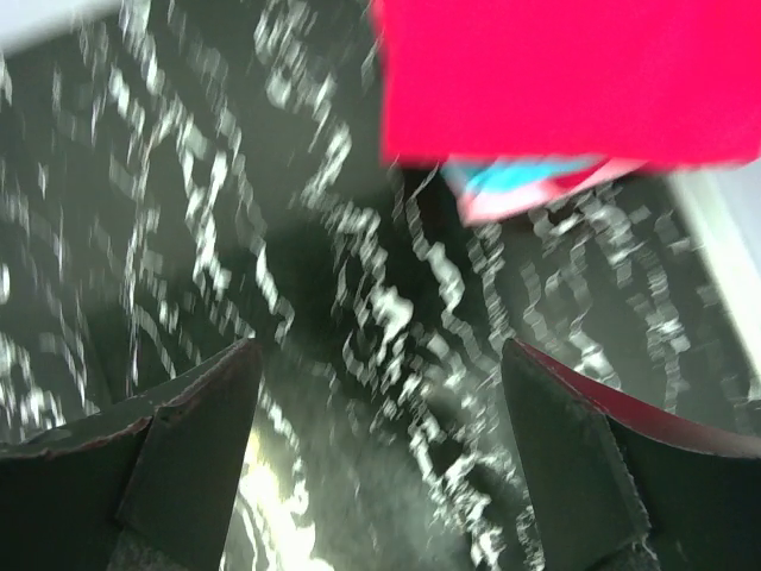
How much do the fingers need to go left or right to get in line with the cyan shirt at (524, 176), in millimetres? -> 97 millimetres to the right
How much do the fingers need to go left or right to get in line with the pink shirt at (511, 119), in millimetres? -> 80 millimetres to the right
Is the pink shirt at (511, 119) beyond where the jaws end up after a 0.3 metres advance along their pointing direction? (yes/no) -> No
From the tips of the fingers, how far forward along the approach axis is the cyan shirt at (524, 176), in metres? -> 0.18 metres
